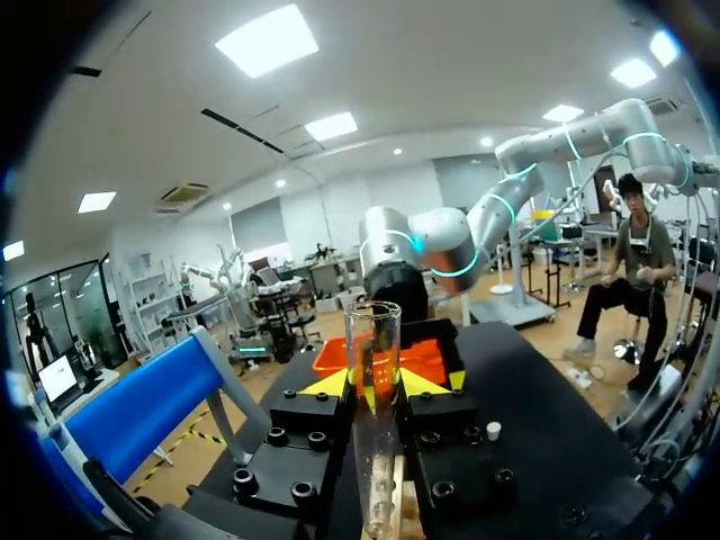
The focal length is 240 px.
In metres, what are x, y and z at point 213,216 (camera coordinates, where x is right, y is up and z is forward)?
(-3.869, 1.590, 4.744)

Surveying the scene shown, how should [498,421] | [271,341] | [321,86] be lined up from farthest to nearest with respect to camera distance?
[271,341] > [321,86] > [498,421]

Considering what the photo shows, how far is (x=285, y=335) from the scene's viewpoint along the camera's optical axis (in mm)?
2592

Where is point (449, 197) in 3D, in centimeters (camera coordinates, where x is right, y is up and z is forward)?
(174.1, 189.4, 495.0)

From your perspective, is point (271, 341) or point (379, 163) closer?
point (271, 341)

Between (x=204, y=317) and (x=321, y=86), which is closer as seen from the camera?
(x=321, y=86)

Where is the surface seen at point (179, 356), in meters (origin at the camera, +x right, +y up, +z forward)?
(-0.213, -0.082, 0.192)

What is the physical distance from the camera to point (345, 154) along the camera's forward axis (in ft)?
12.016

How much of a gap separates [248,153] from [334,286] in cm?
254.2

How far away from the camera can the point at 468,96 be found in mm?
2147

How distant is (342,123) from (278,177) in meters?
1.882

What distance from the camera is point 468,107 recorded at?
2471 millimetres

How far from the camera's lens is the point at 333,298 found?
3758 mm

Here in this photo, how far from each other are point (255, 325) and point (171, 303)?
8.811 ft

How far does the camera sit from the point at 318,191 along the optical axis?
5.085m

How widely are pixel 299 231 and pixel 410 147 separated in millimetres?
3062

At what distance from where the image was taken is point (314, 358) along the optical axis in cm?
70.1

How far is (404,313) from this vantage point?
0.291 metres

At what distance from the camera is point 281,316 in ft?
8.791

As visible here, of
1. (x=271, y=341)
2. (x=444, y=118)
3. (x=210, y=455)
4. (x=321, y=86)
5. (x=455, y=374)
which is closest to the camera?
(x=455, y=374)

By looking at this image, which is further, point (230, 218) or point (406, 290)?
point (230, 218)

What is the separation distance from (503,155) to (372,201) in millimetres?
4762

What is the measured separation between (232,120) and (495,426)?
2.851 meters
